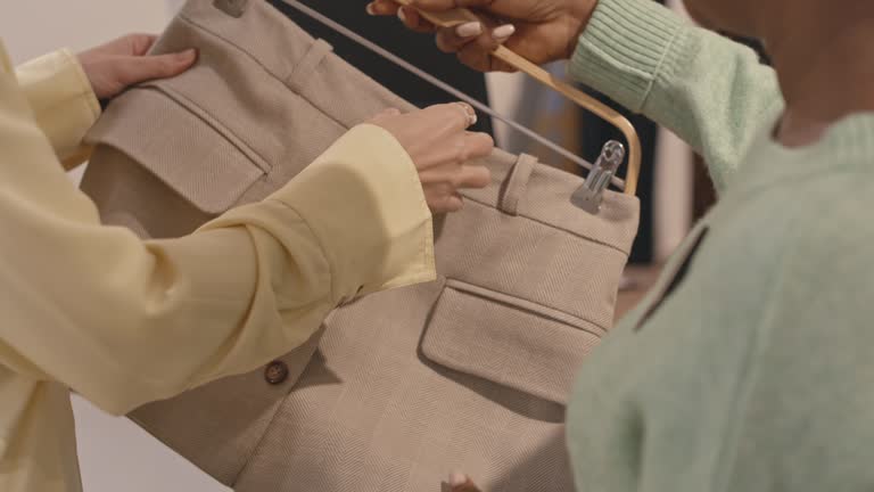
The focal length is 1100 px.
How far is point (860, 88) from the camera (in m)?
0.539
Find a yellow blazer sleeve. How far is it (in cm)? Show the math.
Location: (60, 103)
Endpoints: (46, 55), (80, 163)
Size in pixels = sqrt((80 - 46)**2 + (163 - 55)**2) = 113 px
Actual size ~ 9.1 cm
Depth = focal length * actual size / size in pixels = 1100 * 9.1 / 113 = 88.6 cm
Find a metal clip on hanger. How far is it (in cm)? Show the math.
Location: (599, 178)
Endpoints: (583, 208), (618, 142)
Size in pixels = sqrt((618 - 583)**2 + (208 - 142)**2) = 75 px
Actual size ~ 5.9 cm
Depth = focal length * actual size / size in pixels = 1100 * 5.9 / 75 = 86.5 cm
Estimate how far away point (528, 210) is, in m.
0.865
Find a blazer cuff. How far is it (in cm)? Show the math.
Location: (365, 213)
Endpoints: (338, 140), (393, 286)
Size in pixels = sqrt((393 - 338)**2 + (286 - 140)**2) = 156 px
Actual size ~ 11.1 cm
Depth = focal length * actual size / size in pixels = 1100 * 11.1 / 156 = 78.3 cm
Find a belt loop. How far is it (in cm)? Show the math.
Location: (517, 183)
Endpoints: (504, 212), (528, 155)
Size in pixels = sqrt((528 - 504)**2 + (212 - 155)**2) = 62 px
Actual size ~ 4.9 cm
Depth = focal length * actual size / size in pixels = 1100 * 4.9 / 62 = 86.9 cm
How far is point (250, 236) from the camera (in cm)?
73.9
